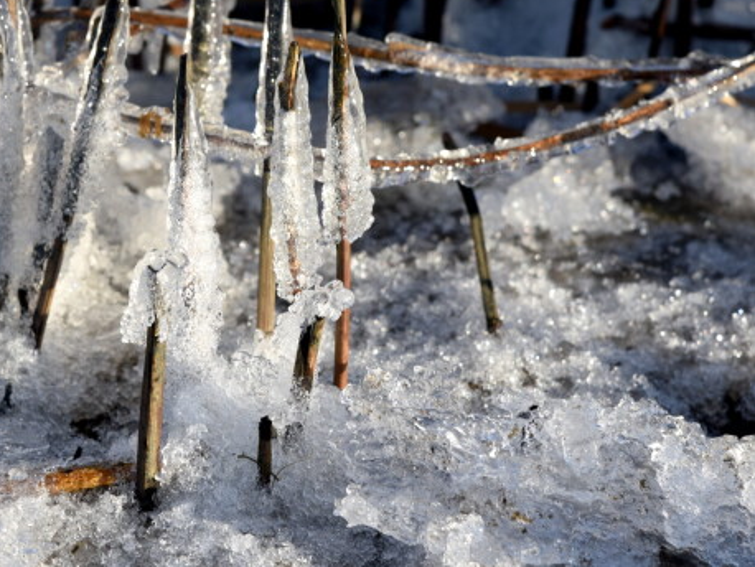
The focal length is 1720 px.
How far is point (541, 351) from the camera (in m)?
0.952
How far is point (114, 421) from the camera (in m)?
0.887
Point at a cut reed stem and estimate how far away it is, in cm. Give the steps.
Position in the image: (150, 407)
Endpoints: (144, 510), (183, 114)
Size in pixels = √((183 - 144)² + (510 - 114)²) = 398 px
Physical size ≈ 18.4 cm
Depth = focal length × physical size / size in pixels = 1720 × 18.4 / 398 = 79.5 cm
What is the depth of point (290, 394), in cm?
83.7
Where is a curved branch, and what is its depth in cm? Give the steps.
Position in the image: (440, 53)
Endpoints: (35, 18), (722, 63)
Size in pixels = √((722 - 35)² + (63 - 18)²) = 688 px
Physical size ≈ 39.2 cm
Depth = focal length × physical size / size in pixels = 1720 × 39.2 / 688 = 98.0 cm
